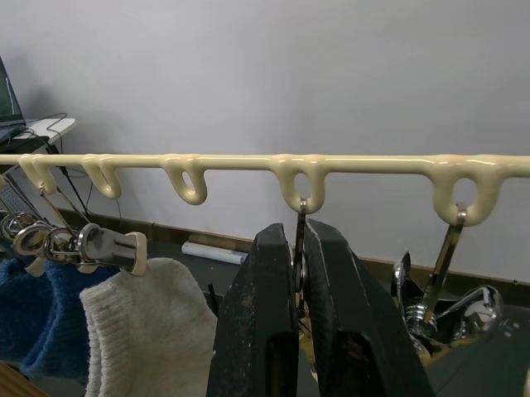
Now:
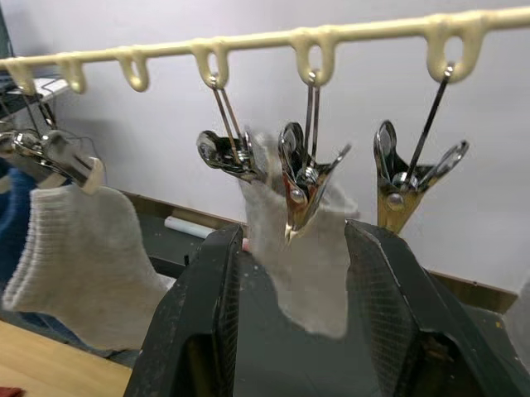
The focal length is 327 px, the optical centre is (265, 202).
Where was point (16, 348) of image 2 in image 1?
out of view
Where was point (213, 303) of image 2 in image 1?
on the gripper
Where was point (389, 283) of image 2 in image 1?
on the gripper
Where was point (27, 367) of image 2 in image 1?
out of view
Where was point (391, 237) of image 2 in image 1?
on the gripper
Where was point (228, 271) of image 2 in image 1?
on the gripper
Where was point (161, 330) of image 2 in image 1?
on the gripper
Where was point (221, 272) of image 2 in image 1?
on the gripper
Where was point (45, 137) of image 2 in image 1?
moved
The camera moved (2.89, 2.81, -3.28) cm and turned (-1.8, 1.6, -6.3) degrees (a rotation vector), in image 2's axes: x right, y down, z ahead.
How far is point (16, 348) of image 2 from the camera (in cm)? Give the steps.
In image 1: out of view, so can't triangulate
Depth ≈ 33.4 cm
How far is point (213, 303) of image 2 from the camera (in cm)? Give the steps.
In image 1: it moves with the camera, so can't triangulate
Depth ≈ 6.5 cm
